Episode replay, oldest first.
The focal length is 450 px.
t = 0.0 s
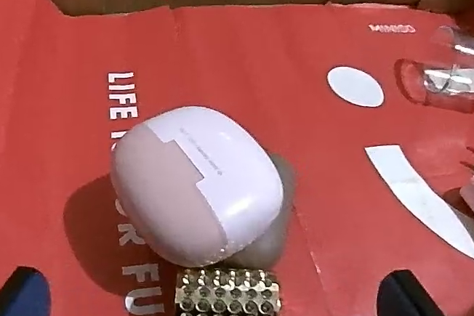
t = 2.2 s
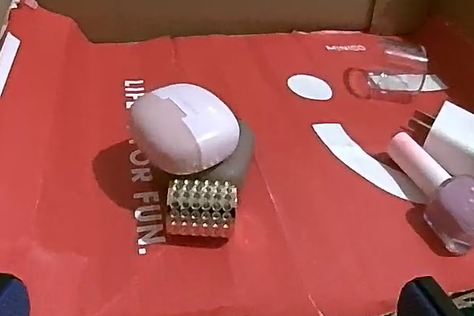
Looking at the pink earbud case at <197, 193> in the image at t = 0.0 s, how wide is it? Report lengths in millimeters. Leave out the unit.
50
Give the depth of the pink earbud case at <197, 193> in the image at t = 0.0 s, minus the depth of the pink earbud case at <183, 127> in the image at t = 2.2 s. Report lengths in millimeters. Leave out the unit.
-74
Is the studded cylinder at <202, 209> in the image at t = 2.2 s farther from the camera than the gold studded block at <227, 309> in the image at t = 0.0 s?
Yes.
